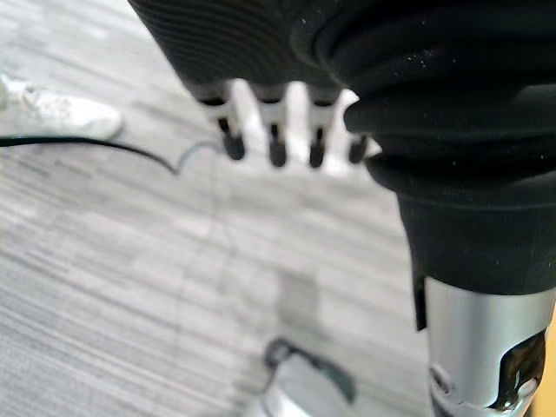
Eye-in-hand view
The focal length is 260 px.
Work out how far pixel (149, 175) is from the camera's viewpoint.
0.558 metres.
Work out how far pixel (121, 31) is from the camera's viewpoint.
0.704 metres.
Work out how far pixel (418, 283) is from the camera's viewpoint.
0.079 metres.
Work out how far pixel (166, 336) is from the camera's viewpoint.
0.451 metres.
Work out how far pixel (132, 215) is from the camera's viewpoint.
0.519 metres.
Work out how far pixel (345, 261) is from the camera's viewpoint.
0.550 metres.
